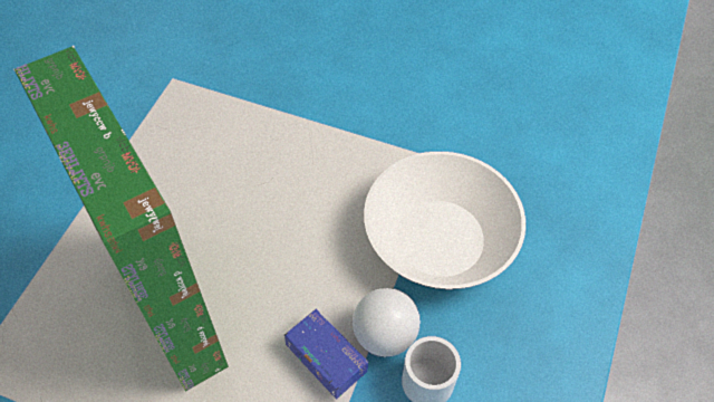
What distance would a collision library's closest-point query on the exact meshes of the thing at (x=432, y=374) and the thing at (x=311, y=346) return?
0.030 m
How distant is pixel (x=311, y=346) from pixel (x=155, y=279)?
0.187 m
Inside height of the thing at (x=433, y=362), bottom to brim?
0.040 m
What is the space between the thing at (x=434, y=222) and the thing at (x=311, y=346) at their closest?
0.070 m
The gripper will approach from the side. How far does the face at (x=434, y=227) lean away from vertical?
90°
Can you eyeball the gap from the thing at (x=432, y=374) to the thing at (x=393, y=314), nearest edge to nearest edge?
0.005 m
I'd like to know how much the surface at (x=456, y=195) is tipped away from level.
51°
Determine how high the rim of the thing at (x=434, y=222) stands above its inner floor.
0.038 m
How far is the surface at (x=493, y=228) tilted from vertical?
39°
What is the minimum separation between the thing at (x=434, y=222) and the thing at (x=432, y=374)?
0.047 m
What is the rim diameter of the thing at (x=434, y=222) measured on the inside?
0.139 m
